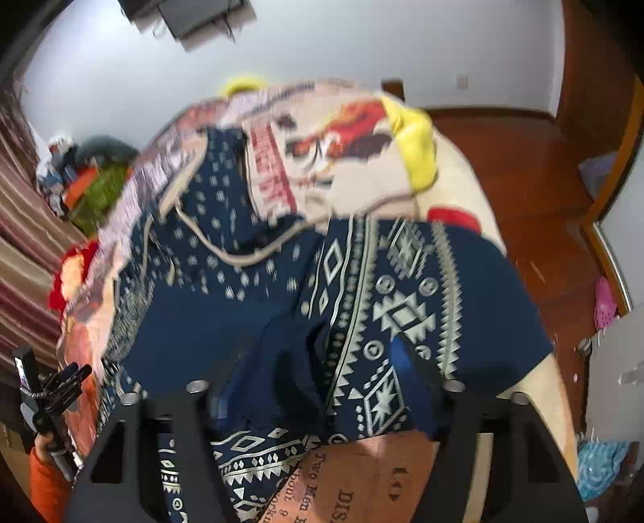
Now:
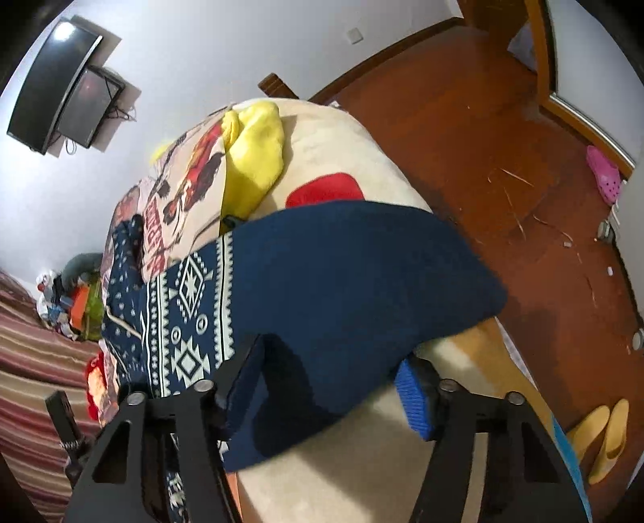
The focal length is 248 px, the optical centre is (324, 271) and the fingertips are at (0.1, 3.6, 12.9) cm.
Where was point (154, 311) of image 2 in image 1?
[357, 251]
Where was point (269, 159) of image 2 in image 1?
[428, 168]
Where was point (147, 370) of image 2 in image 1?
[329, 307]
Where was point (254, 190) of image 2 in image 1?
[410, 184]
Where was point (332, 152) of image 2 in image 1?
[465, 191]
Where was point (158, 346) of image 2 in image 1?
[357, 287]
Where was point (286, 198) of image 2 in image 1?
[429, 208]
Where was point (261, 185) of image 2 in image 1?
[414, 183]
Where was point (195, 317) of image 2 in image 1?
[417, 277]
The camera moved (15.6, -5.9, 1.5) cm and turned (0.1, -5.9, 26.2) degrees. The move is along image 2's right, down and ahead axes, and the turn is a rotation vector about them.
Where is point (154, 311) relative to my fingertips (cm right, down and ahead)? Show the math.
Same point in image 1: (357, 251)
Lens distortion: too large to triangulate
Estimated depth: about 15.0 cm
Right of the camera: about -12.6 cm
Down from the camera: about 3.0 cm
From the fingertips = (right, down, depth) - fingertips = (-12.6, 3.0, 15.0) - (0.1, 3.6, 12.9) = (-12.7, -0.6, 2.1) cm
Is that point where the fingertips would close? no
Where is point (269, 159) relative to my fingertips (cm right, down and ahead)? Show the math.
Same point in image 1: (428, 168)
Lens distortion: too large to triangulate
Estimated depth: about 26.3 cm
Right of the camera: about -6.4 cm
Down from the camera: about -13.2 cm
From the fingertips = (right, down, depth) - fingertips = (-6.4, -13.2, 26.3) - (0.1, 3.6, 12.9) = (-6.5, -16.8, 13.4) cm
Is that point where the fingertips would close? no
